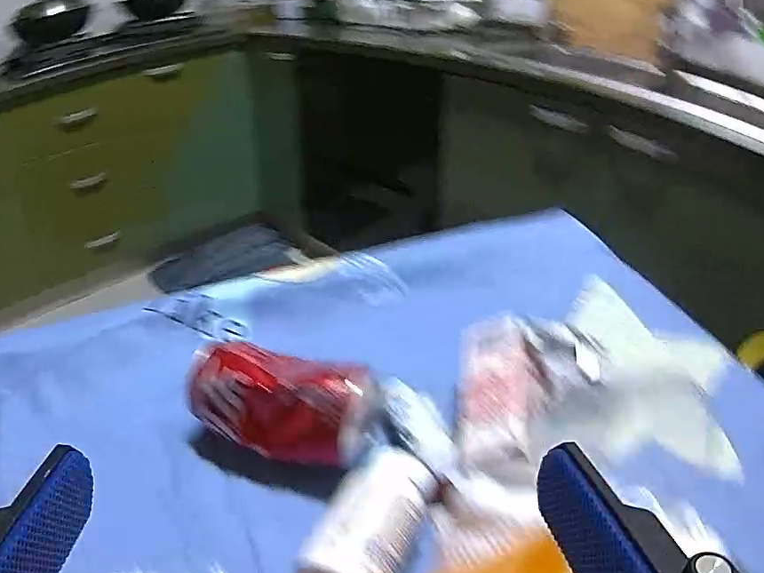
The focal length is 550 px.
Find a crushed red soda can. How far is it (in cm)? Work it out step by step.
Location: (284, 408)
Edges: (271, 457), (291, 356)
Apparent span = sqrt((291 - 271)^2 + (457 - 356)^2) = 103 px
Actual span: about 6.2 cm
Depth = focal length * actual span / apparent span = 550 * 6.2 / 103 = 33.1 cm
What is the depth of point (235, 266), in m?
1.922
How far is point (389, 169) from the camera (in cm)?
145.2
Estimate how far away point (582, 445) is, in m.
0.319
